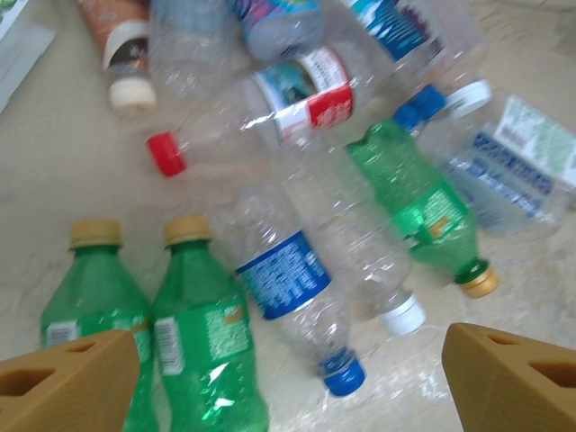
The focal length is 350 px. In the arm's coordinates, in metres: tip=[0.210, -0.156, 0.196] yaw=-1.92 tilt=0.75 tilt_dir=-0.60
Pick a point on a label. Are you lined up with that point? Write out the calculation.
Label: pixel (286, 276)
Spot straight below the gripper: (238, 323)
Offset right in the image: about 0.030 m
Offset up in the image: about 0.029 m
Image right, in the arm's axes = (cos(yaw), sin(yaw)) = (cos(-1.92), sin(-1.92)) = (-0.342, -0.940)
Image up, in the arm's axes = (-sin(yaw), cos(yaw)) = (0.940, -0.342)
Move = offset right * image right + offset up * image up = 0.030 * (-0.342, -0.940) + 0.029 * (0.940, -0.342) = (0.017, -0.038) m
Goal = tip + move = (0.210, -0.156) + (0.017, -0.038) = (0.227, -0.194) m
Length of the move = sqrt(0.017^2 + (-0.038)^2) = 0.042 m
Lined up (within 0.02 m)? 0.042 >= 0.02, so no
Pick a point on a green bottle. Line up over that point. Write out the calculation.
Green bottle: pixel (99, 297)
Spot straight below the gripper: (238, 323)
Offset right in the image: about -0.080 m
Offset up in the image: about 0.015 m
Image right, in the arm's axes = (cos(yaw), sin(yaw)) = (cos(-1.92), sin(-1.92)) = (-0.342, -0.940)
Image up, in the arm's axes = (-sin(yaw), cos(yaw)) = (0.940, -0.342)
Move = offset right * image right + offset up * image up = -0.080 * (-0.342, -0.940) + 0.015 * (0.940, -0.342) = (0.041, 0.070) m
Goal = tip + move = (0.210, -0.156) + (0.041, 0.070) = (0.251, -0.086) m
Length of the move = sqrt(0.041^2 + 0.070^2) = 0.081 m
Lined up before moving (within 0.02 m)? 0.081 >= 0.02, so no
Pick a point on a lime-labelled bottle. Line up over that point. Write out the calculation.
Lime-labelled bottle: pixel (433, 218)
Spot straight below the gripper: (238, 323)
Offset right in the image: about 0.141 m
Offset up in the image: about 0.075 m
Image right, in the arm's axes = (cos(yaw), sin(yaw)) = (cos(-1.92), sin(-1.92)) = (-0.342, -0.940)
Image up, in the arm's axes = (-sin(yaw), cos(yaw)) = (0.940, -0.342)
Move = offset right * image right + offset up * image up = 0.141 * (-0.342, -0.940) + 0.075 * (0.940, -0.342) = (0.022, -0.158) m
Goal = tip + move = (0.210, -0.156) + (0.022, -0.158) = (0.232, -0.314) m
Length of the move = sqrt(0.022^2 + (-0.158)^2) = 0.160 m
Lined up before moving (within 0.02 m)? 0.160 >= 0.02, so no
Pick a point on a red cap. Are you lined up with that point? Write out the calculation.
Red cap: pixel (163, 144)
Spot straight below the gripper: (238, 323)
Offset right in the image: about -0.057 m
Offset up in the image: about 0.121 m
Image right, in the arm's axes = (cos(yaw), sin(yaw)) = (cos(-1.92), sin(-1.92)) = (-0.342, -0.940)
Image up, in the arm's axes = (-sin(yaw), cos(yaw)) = (0.940, -0.342)
Move = offset right * image right + offset up * image up = -0.057 * (-0.342, -0.940) + 0.121 * (0.940, -0.342) = (0.133, 0.012) m
Goal = tip + move = (0.210, -0.156) + (0.133, 0.012) = (0.343, -0.144) m
Length of the move = sqrt(0.133^2 + 0.012^2) = 0.134 m
Lined up (within 0.02 m)? 0.134 >= 0.02, so no
